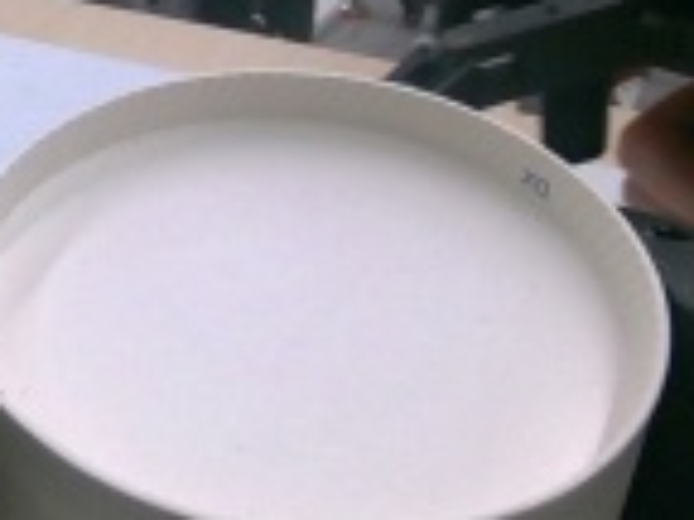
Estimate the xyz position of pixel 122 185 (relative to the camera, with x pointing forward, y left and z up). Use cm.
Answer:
(9.8, 2.2, 0.7)

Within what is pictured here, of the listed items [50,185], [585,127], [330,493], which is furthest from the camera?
[585,127]

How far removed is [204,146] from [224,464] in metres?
0.044

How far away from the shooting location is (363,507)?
74mm

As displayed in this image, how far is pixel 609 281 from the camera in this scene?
9.7cm

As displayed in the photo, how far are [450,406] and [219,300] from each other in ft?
0.069

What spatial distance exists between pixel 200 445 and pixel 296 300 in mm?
19

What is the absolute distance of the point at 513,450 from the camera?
81mm

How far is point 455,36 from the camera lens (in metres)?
0.264

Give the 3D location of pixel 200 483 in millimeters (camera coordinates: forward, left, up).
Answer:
(73, 11, -16)

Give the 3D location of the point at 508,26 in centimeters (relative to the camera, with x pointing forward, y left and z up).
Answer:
(26.1, -3.7, 5.6)

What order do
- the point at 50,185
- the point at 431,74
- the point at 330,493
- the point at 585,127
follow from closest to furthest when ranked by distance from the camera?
the point at 330,493
the point at 50,185
the point at 431,74
the point at 585,127

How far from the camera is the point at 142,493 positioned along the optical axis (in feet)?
0.223

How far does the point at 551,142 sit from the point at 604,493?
8.41 inches

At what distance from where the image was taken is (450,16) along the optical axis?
0.272 metres

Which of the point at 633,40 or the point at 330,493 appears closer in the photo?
the point at 330,493

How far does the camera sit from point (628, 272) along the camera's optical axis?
9.5 cm

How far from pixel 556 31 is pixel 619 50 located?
17mm

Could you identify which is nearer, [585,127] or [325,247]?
[325,247]

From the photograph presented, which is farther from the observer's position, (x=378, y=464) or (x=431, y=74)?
(x=431, y=74)

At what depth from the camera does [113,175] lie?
0.100m

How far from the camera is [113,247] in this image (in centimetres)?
9.2
